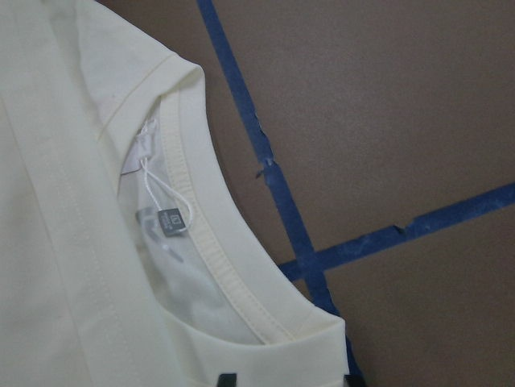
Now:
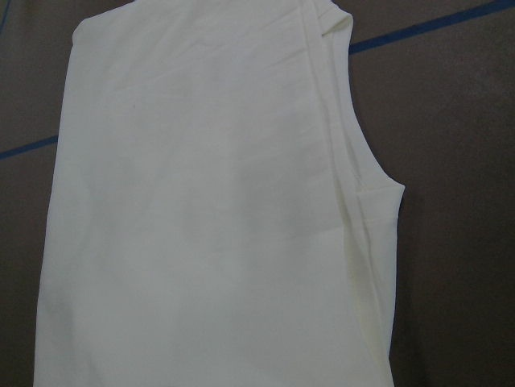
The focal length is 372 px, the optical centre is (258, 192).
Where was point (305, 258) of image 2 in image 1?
out of view
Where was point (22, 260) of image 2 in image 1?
out of view
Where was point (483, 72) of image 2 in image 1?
out of view
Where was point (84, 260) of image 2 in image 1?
out of view
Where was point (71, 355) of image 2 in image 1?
out of view
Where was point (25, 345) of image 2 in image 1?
out of view
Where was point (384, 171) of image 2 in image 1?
out of view
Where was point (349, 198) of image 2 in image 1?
out of view
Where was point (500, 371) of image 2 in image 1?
out of view
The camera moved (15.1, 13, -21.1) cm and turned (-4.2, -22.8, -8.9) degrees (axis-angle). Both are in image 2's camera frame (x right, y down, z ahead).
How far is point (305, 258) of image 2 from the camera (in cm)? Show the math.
In image 1: out of view, so can't triangulate
Estimated depth ~ 27.2 cm
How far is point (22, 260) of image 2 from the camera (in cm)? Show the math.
In image 1: out of view, so can't triangulate
Estimated depth ~ 39.9 cm
